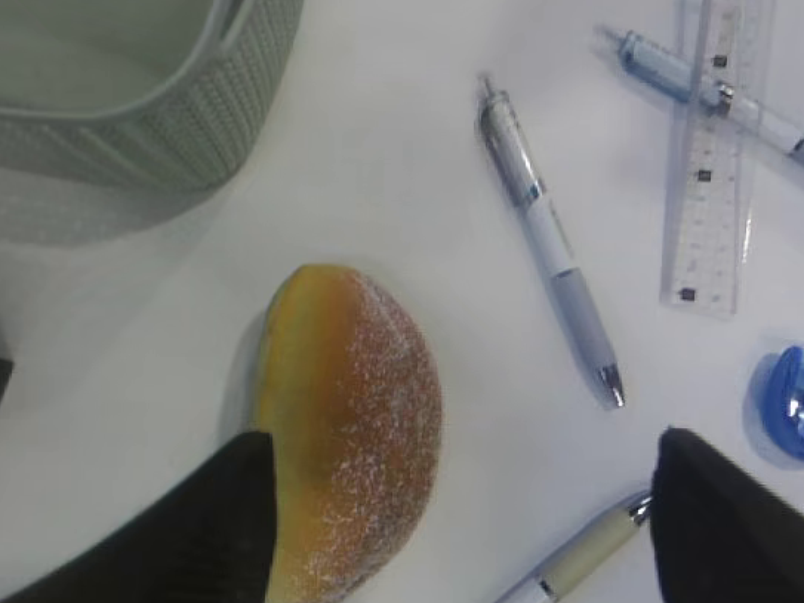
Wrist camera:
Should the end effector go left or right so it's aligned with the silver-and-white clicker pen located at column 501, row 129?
right
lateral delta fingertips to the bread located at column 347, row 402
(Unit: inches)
1.4 left
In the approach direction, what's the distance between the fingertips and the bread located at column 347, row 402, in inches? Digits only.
3.6
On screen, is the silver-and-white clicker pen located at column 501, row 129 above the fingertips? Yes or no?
Yes.
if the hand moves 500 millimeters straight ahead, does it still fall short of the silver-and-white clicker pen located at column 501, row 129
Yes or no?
No.
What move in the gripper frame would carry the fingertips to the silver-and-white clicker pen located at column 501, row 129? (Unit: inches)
0.7 right, 1.0 up, 8.0 forward
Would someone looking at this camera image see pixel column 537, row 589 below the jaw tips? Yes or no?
Yes.
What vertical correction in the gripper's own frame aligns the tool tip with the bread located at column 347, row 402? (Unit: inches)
1.5 down
